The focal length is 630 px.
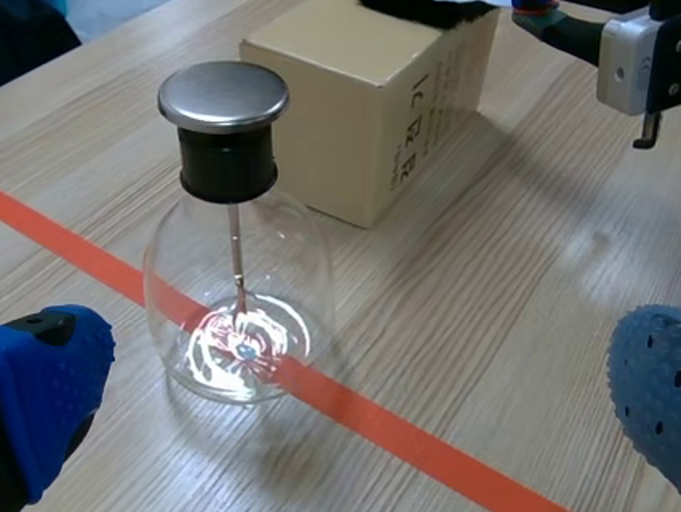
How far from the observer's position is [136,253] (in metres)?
0.39

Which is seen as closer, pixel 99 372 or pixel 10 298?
pixel 99 372

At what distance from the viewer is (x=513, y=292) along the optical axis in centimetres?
37.8

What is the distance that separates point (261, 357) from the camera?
297 millimetres

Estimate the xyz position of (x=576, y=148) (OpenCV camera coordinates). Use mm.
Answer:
(176, -80, 485)

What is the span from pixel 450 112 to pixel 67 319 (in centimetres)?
40.2

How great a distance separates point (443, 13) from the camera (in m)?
0.41

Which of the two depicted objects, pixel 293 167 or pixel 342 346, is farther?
pixel 293 167

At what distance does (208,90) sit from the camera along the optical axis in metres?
0.24

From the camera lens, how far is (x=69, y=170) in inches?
17.93

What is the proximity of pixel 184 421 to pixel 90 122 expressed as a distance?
0.971 ft

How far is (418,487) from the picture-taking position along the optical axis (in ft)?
0.94

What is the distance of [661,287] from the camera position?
0.38 metres

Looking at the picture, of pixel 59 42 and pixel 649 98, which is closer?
pixel 649 98

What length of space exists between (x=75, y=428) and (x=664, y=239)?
0.40 meters

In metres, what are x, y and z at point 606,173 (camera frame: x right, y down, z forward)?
(0.190, -0.058, 0.464)

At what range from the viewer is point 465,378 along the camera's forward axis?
331 millimetres

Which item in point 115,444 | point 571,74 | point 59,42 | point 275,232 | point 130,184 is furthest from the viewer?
point 59,42

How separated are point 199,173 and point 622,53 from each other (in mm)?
202

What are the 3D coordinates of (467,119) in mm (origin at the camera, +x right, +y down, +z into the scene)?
(100, -107, 510)

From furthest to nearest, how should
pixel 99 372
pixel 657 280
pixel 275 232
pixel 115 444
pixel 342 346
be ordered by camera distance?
pixel 657 280
pixel 342 346
pixel 115 444
pixel 275 232
pixel 99 372

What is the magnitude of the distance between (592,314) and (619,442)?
0.08 meters

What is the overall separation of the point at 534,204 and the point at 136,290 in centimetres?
26.8
